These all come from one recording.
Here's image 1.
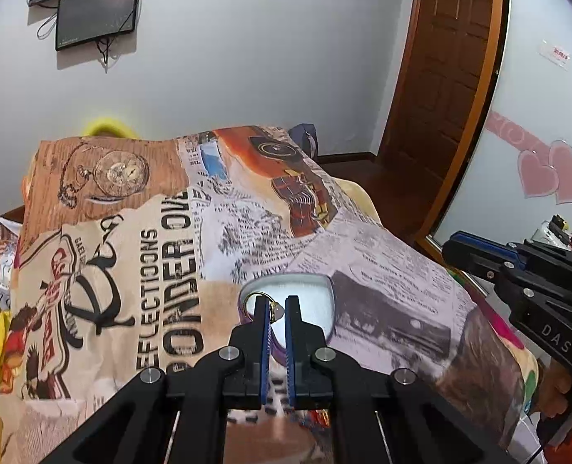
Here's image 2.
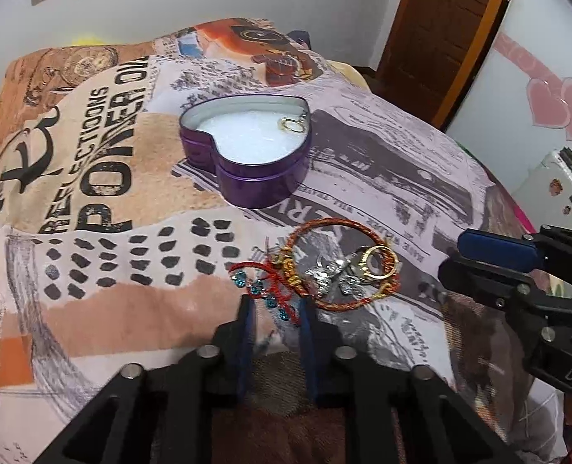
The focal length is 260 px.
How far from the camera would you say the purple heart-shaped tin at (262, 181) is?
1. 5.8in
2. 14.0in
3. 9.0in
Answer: 1. 5.8in
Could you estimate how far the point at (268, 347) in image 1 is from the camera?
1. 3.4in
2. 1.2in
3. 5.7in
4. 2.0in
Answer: 1. 3.4in
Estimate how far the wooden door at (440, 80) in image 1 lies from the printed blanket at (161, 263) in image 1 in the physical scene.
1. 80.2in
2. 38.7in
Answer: 1. 80.2in
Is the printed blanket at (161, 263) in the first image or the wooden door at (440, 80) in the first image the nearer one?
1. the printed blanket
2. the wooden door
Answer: 1. the printed blanket
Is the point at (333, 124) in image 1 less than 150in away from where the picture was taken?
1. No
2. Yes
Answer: 2. Yes
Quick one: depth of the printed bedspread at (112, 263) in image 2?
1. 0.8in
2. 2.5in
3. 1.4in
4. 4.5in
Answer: 4. 4.5in
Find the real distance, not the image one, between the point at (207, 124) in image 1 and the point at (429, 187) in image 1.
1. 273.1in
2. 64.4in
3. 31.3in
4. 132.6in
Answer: 2. 64.4in
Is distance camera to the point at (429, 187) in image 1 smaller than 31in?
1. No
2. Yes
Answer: 1. No
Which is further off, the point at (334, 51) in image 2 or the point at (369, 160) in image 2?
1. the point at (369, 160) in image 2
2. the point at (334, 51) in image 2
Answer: 2. the point at (334, 51) in image 2
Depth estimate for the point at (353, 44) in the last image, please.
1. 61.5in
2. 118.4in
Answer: 1. 61.5in
